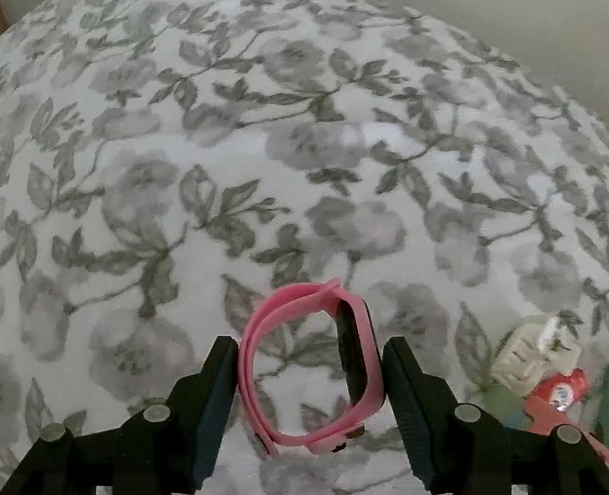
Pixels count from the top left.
Looking at this photo, what's the depth of pixel (209, 226)? Use centimeters. About 23.2cm.
How much distance lies between the floral cloth @ (193, 145) and the pink watch @ (310, 373), point to point? Use centimeters. About 18.4cm.
the camera and the pink watch @ (310, 373) less than 12cm apart? (yes/no) No.
Depth to the floral cloth @ (193, 145), please. Use centimeters. About 25.8cm.
Please compare pixel (242, 24) and pixel (254, 187) and say which is nearer to the camera. Pixel (254, 187).
